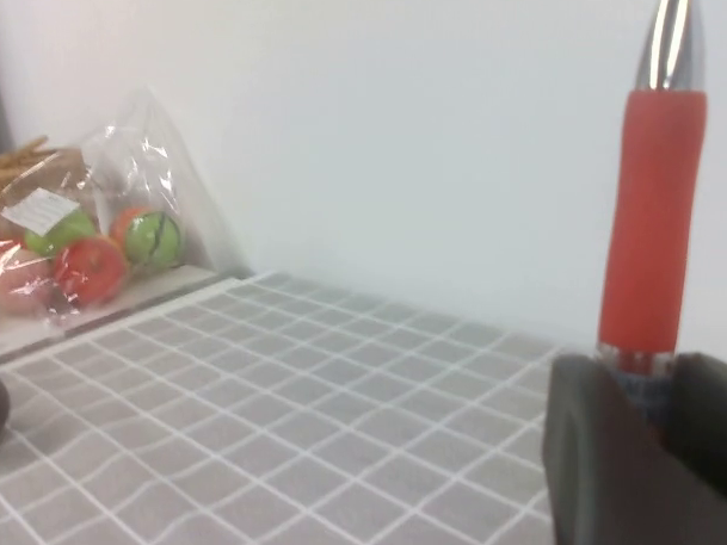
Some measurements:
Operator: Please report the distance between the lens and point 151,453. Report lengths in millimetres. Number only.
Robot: 534
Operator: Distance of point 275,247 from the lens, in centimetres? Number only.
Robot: 90.3
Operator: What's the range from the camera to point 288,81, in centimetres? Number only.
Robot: 78.8
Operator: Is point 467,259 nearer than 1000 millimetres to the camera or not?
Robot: yes
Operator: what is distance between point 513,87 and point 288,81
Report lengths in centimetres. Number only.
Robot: 28.3
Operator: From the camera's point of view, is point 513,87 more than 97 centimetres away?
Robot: no
